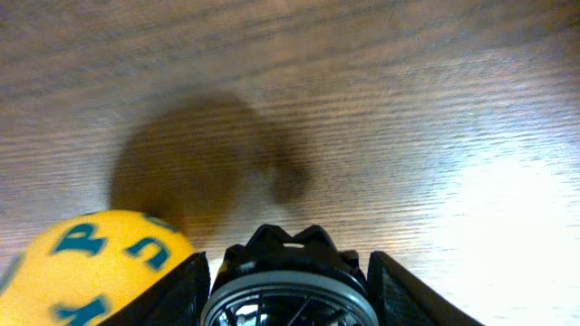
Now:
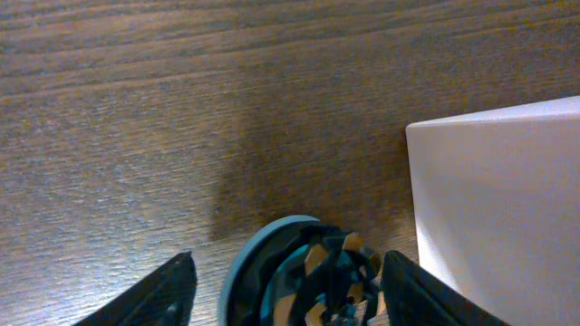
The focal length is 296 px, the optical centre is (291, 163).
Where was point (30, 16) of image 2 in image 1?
out of view
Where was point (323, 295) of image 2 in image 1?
moved
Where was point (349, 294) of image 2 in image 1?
moved
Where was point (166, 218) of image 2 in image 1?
out of view
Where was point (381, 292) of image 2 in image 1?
on the gripper
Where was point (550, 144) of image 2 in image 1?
out of view
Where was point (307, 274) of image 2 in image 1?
moved
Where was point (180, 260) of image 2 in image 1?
on the gripper
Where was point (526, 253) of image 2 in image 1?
out of view
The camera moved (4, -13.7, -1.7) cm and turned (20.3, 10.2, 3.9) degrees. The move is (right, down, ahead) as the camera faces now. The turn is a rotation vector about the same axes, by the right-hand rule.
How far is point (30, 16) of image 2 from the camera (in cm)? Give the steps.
In image 1: out of view, so can't triangulate
Depth ≈ 9.9 cm
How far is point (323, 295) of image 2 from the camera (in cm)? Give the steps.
In image 1: it moved, so can't triangulate
Depth ≈ 8.8 cm
